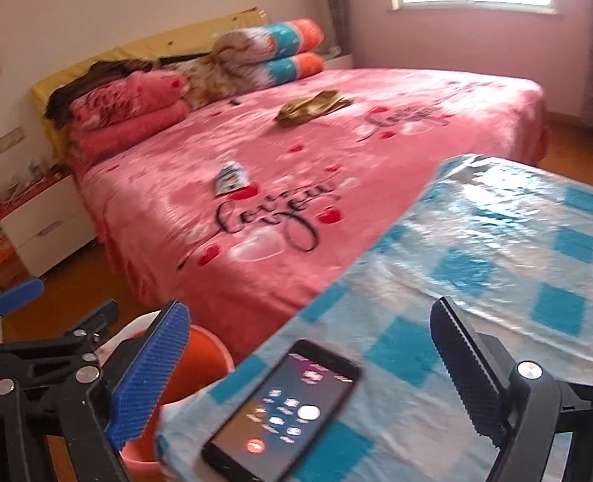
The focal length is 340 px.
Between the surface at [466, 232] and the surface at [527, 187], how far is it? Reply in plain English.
It's about 15.2 centimetres.

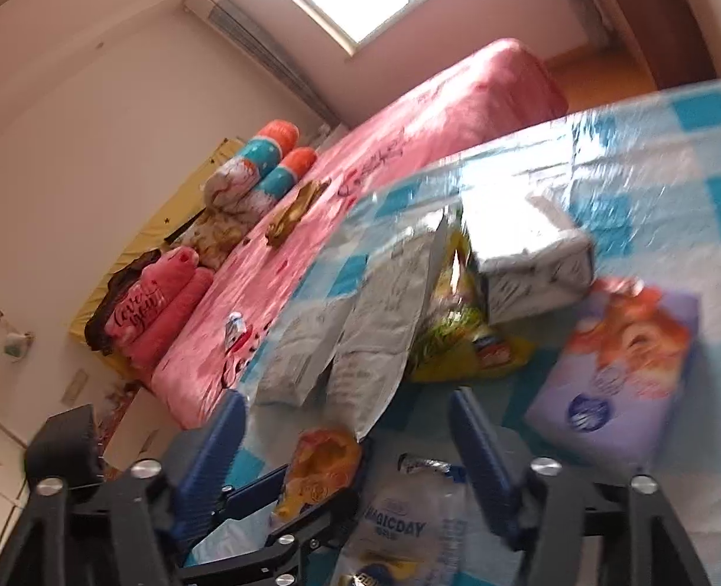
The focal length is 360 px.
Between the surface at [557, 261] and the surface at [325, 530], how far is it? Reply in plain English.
It's about 16.0 centimetres.

